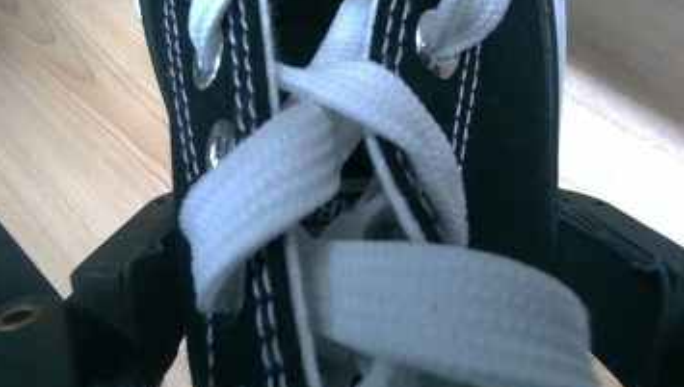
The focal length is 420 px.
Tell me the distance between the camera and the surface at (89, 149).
22.5 cm
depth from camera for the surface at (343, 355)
5.5 cm
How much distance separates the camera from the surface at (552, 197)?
7.8 cm
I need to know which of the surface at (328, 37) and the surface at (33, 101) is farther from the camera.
The surface at (33, 101)
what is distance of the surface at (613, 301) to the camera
7.3 cm
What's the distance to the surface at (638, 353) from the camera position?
6.9 cm
